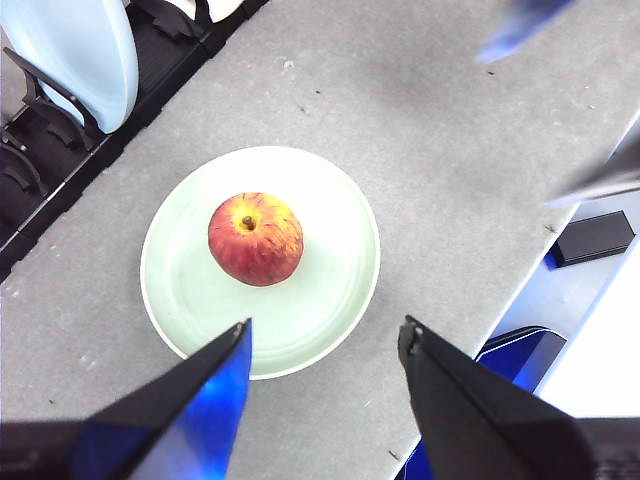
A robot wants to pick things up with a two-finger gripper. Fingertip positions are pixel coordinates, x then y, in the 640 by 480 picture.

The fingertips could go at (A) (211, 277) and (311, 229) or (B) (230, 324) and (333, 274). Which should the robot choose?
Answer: A

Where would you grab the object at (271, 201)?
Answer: [[209, 277], [303, 202]]

